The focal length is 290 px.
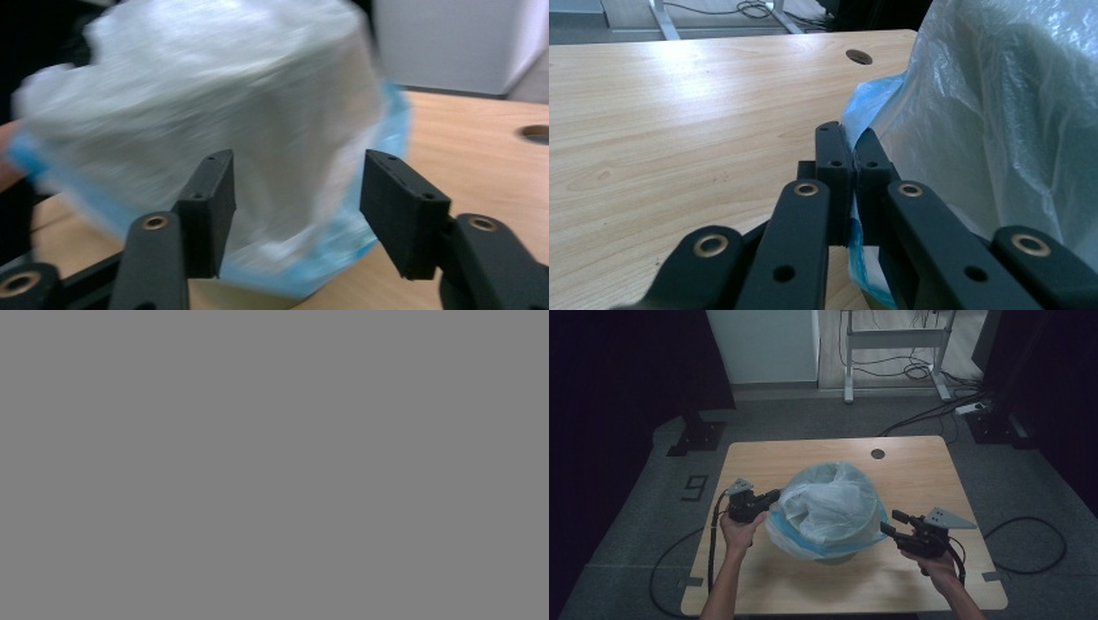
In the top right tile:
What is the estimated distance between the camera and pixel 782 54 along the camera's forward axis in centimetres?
43.0

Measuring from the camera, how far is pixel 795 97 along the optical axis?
14.40 inches

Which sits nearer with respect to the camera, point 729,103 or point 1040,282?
point 1040,282

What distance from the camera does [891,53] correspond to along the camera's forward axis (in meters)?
0.540

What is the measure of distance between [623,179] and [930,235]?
24.9cm

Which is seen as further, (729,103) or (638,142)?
(729,103)

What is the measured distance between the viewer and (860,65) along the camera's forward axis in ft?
1.558

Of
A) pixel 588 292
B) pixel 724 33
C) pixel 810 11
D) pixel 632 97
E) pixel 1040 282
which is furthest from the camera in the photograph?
pixel 810 11

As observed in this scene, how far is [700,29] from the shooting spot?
159.3 centimetres

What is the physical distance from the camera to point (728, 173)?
0.852 feet

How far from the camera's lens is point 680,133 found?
10.92 inches

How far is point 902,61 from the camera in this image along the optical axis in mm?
529

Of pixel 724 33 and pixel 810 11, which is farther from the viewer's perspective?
pixel 810 11

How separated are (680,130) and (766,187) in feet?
0.345

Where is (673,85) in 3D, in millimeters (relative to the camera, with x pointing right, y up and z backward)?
(-168, 79, -321)

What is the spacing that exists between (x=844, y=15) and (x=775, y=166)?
70.74 inches

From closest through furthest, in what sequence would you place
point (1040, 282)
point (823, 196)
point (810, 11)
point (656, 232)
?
point (1040, 282) < point (823, 196) < point (656, 232) < point (810, 11)

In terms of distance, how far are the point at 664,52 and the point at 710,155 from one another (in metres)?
0.185

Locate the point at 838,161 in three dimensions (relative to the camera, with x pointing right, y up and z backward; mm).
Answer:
(5, -2, -90)

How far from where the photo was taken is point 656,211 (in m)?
0.218

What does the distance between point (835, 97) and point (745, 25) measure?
1.627m

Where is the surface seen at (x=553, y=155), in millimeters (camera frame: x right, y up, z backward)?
(-215, -1, -228)

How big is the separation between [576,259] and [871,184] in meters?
0.208
